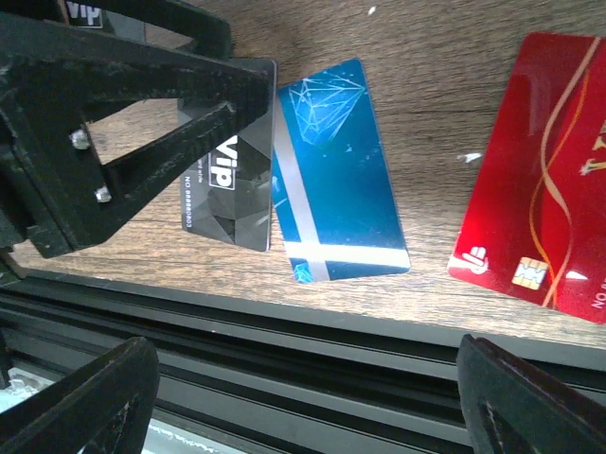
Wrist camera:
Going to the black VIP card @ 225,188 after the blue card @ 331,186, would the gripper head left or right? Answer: Left
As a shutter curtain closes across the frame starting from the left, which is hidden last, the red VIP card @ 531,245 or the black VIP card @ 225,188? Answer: The red VIP card
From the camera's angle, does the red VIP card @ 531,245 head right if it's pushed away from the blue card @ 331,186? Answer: Yes
